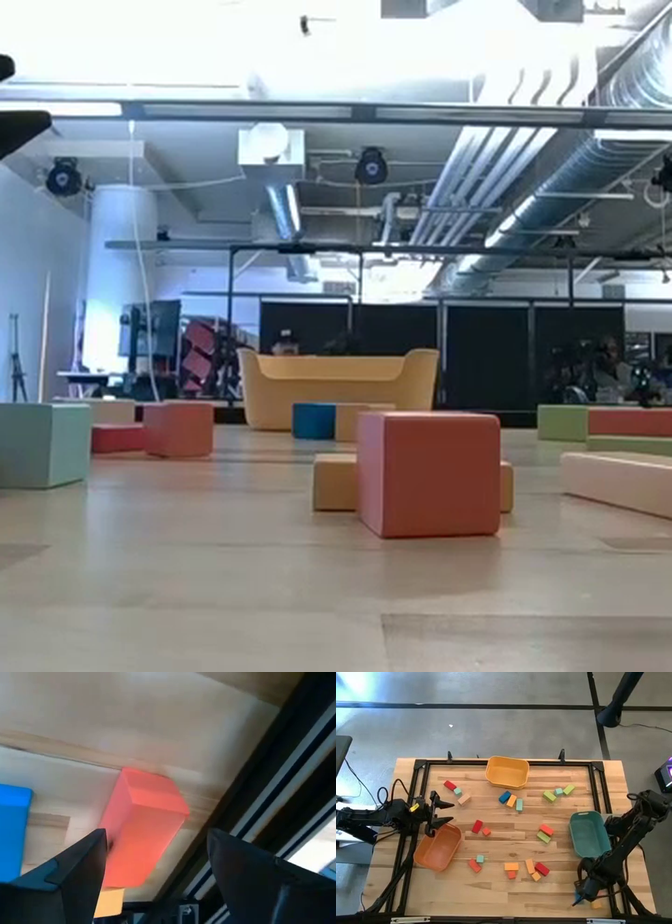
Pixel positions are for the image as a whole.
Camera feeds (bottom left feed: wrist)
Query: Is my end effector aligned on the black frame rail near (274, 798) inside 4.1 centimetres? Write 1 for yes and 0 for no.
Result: 0
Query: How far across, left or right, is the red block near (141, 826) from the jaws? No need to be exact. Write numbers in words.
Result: left: one centimetre
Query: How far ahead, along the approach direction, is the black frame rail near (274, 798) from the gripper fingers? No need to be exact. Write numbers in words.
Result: two centimetres
